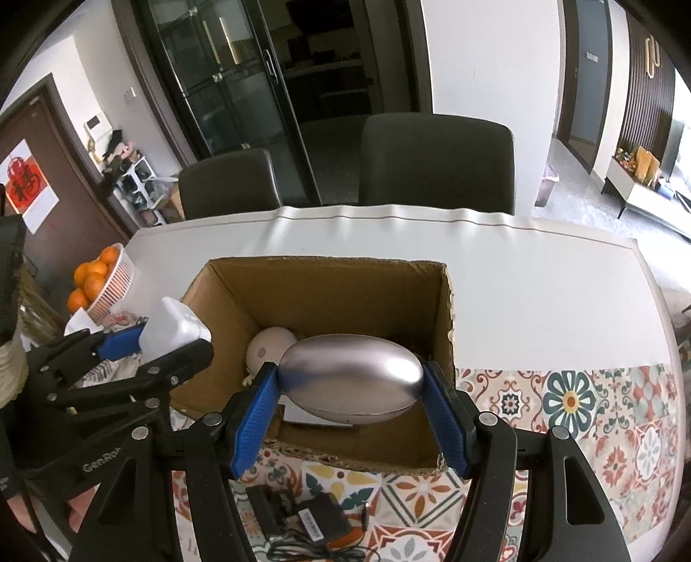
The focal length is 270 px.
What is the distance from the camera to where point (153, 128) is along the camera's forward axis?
1121 millimetres

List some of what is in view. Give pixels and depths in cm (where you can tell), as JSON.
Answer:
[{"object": "silver egg-shaped case", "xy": [350, 383], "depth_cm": 9.7}, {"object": "patterned tablecloth", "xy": [605, 424]}]

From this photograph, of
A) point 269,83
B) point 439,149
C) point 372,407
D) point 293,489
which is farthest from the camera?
point 269,83

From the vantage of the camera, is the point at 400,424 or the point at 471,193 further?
the point at 471,193

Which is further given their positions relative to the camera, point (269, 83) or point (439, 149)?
point (269, 83)

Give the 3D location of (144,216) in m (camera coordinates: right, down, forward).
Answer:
(-1.565, -0.621, 1.517)

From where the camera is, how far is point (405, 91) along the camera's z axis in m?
1.019

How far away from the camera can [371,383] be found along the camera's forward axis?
9.6 cm

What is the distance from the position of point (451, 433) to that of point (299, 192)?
1799mm

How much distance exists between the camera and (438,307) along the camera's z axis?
22.6cm

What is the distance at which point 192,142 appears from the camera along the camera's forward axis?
1328mm

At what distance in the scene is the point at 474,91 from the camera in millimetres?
786

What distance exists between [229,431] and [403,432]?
0.237m

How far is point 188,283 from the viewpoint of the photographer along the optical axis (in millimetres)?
470

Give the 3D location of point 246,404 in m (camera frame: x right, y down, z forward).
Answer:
(-0.035, 0.036, 0.081)

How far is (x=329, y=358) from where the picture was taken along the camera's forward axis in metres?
0.102

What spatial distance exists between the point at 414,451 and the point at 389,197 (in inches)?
21.95

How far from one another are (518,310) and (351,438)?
0.273m
